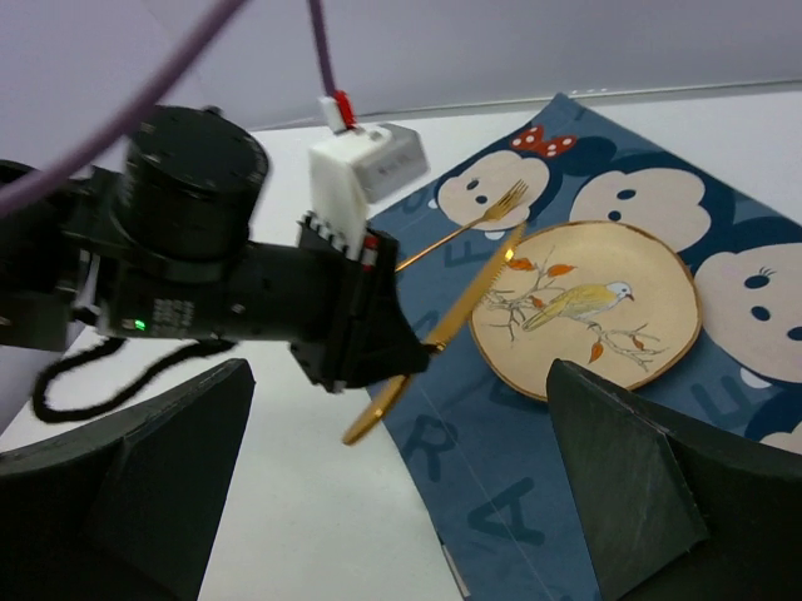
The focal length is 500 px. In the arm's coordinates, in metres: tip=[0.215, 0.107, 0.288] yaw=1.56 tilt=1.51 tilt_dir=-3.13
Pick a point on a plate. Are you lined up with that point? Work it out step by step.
Plate: pixel (589, 313)
Where the gripper would land if lowered straight down: (547, 547)
Error right in the picture ≈ 0.073 m
Error up in the picture ≈ 0.193 m
Picture right, in the arm's axes = (cos(yaw), sin(yaw)) = (cos(1.56), sin(1.56)) = (0.011, 1.000)
Picture up, in the arm's axes = (-sin(yaw), cos(yaw)) = (-1.000, 0.011)
Move = error right × picture right + error up × picture up = 0.073 × (0.011, 1.000) + 0.193 × (-1.000, 0.011) = (-0.192, 0.075) m
Goal = tip + move = (0.215, 0.107) + (-0.192, 0.075) = (0.023, 0.182) m
Distance to move = √((-0.192)² + 0.075²) = 0.206 m
Lined up (within 0.02 m)? 0.206 ≥ 0.02, so no
